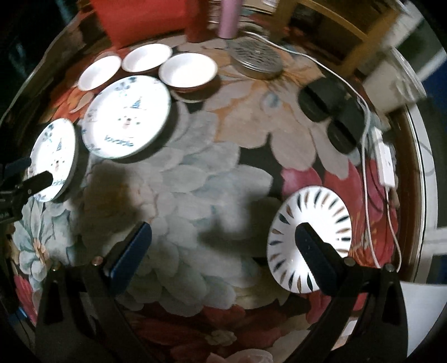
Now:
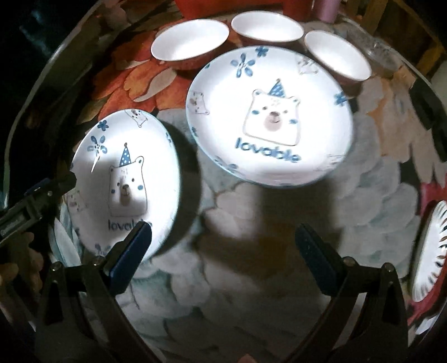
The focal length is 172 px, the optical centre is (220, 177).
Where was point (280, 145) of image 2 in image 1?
[125, 137]
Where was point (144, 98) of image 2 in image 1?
[74, 110]
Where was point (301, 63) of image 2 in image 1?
[154, 83]
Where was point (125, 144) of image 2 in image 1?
[60, 138]
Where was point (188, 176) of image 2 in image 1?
[82, 156]
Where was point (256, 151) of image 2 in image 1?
[112, 141]
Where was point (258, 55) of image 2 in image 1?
[131, 82]
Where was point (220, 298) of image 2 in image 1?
[90, 228]
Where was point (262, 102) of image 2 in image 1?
[125, 113]
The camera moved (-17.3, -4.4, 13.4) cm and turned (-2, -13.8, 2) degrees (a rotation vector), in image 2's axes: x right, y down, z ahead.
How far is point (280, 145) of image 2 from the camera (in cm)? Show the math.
In image 1: (125, 137)
Lens distortion: too large to triangulate
Estimated depth ≈ 17.8 cm
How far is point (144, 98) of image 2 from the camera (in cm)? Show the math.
In image 1: (74, 110)
Lens distortion: too large to triangulate
Estimated depth ≈ 22.5 cm
